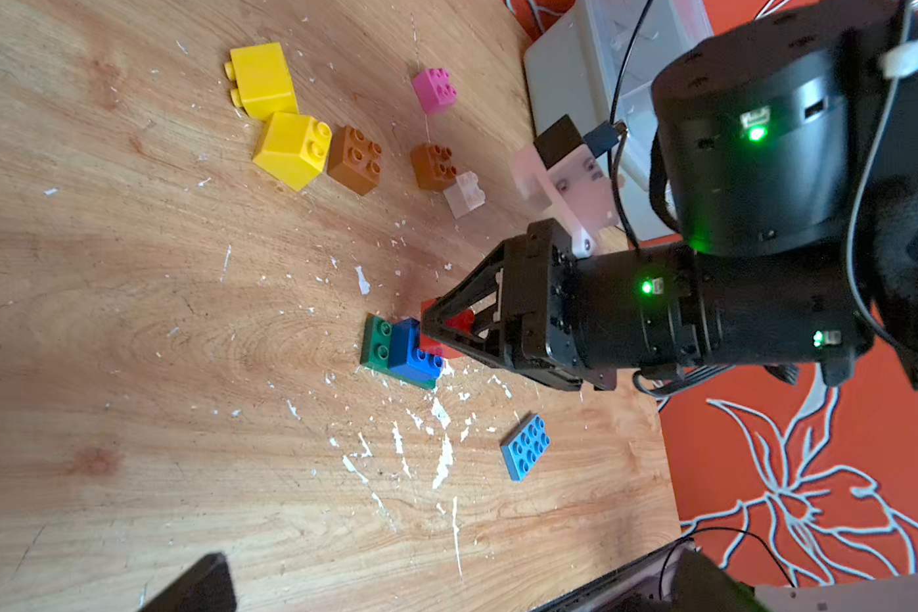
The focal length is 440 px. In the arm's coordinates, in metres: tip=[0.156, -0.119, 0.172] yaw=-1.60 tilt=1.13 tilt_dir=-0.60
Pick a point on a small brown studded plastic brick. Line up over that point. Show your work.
Small brown studded plastic brick: pixel (430, 156)
Going straight down, the gripper lands at: (170, 545)
Offset right in the image ~ 0.137 m
Offset up in the image ~ 0.280 m
Image right, in the arm's axes = (cos(yaw), sin(yaw)) = (cos(-1.60), sin(-1.60)) = (-0.029, -1.000)
Image up, in the arm's axes = (-sin(yaw), cos(yaw)) = (1.000, -0.029)
Move = offset right * image right + offset up * image up = 0.137 * (-0.029, -1.000) + 0.280 * (1.000, -0.029) = (0.276, -0.145) m
Target = tip + move = (0.156, -0.119) + (0.276, -0.145) = (0.432, -0.264) m
Distance to move = sqrt(0.276**2 + (-0.145)**2) = 0.312 m
Already lined up (within 0.02 m)? 0.312 >= 0.02, so no
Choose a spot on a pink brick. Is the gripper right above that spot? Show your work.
Pink brick: pixel (435, 91)
Going straight down, the gripper lands at: (170, 545)
Offset right in the image ~ 0.138 m
Offset up in the image ~ 0.351 m
Image right, in the arm's axes = (cos(yaw), sin(yaw)) = (cos(-1.60), sin(-1.60)) = (-0.029, -1.000)
Image up, in the arm's axes = (-sin(yaw), cos(yaw)) = (1.000, -0.029)
Move = offset right * image right + offset up * image up = 0.138 * (-0.029, -1.000) + 0.351 * (1.000, -0.029) = (0.347, -0.148) m
Target = tip + move = (0.156, -0.119) + (0.347, -0.148) = (0.503, -0.267) m
Distance to move = sqrt(0.347**2 + (-0.148)**2) = 0.377 m
Lined up (within 0.02 m)? 0.377 >= 0.02, so no
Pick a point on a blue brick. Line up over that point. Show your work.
Blue brick: pixel (527, 444)
Going straight down, the gripper lands at: (170, 545)
Offset right in the image ~ 0.279 m
Offset up in the image ~ 0.069 m
Image right, in the arm's axes = (cos(yaw), sin(yaw)) = (cos(-1.60), sin(-1.60)) = (-0.029, -1.000)
Image up, in the arm's axes = (-sin(yaw), cos(yaw)) = (1.000, -0.029)
Move = offset right * image right + offset up * image up = 0.279 * (-0.029, -1.000) + 0.069 * (1.000, -0.029) = (0.061, -0.281) m
Target = tip + move = (0.156, -0.119) + (0.061, -0.281) = (0.217, -0.400) m
Distance to move = sqrt(0.061**2 + (-0.281)**2) = 0.288 m
Already lined up (within 0.02 m)? 0.288 >= 0.02, so no
